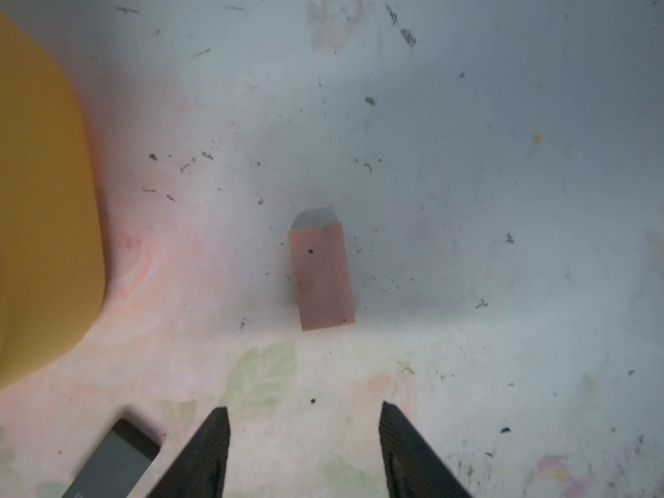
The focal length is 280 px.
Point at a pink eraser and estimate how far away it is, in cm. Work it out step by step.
Location: (323, 276)
Edges: (314, 226), (328, 326)
Apparent size = √((328 − 314)² + (326 − 226)²) = 101 px
True size ≈ 4.4 cm
Distance = focal length × true size / apparent size = 280 × 4.4 / 101 = 12.2 cm
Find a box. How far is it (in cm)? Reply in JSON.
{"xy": [25, 216], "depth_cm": 8.7}
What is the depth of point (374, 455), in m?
0.14
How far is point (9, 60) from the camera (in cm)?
9.2
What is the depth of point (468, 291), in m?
0.14
